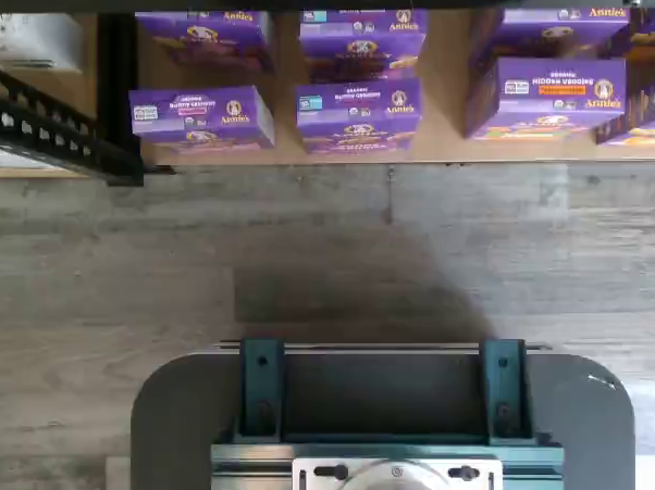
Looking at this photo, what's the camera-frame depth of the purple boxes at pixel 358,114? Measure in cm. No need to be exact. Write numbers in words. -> seventy-two centimetres
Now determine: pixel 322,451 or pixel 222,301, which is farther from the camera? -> pixel 222,301
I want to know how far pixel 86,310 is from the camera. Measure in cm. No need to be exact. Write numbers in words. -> one hundred two centimetres
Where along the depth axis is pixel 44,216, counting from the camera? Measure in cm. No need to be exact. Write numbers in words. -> one hundred three centimetres
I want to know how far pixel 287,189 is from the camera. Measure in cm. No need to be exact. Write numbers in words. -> one hundred one centimetres
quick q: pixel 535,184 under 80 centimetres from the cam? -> no
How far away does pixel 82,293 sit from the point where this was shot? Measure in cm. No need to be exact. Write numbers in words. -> one hundred two centimetres
